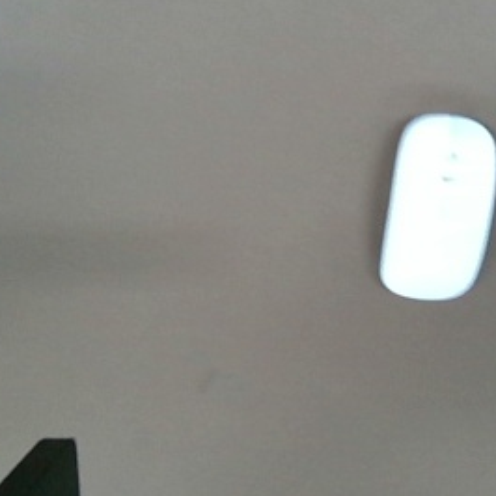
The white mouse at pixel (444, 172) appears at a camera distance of 15.9 in.
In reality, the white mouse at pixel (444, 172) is 2.3 in wide.
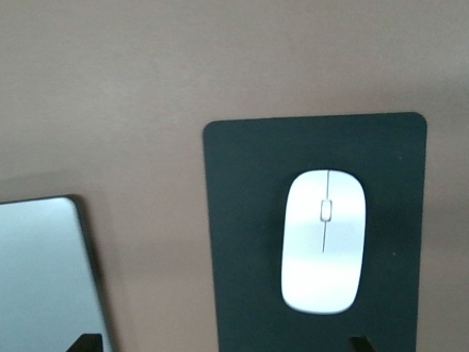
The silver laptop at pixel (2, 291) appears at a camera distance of 14.0 in.
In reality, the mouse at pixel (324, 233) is 2.2 in wide.
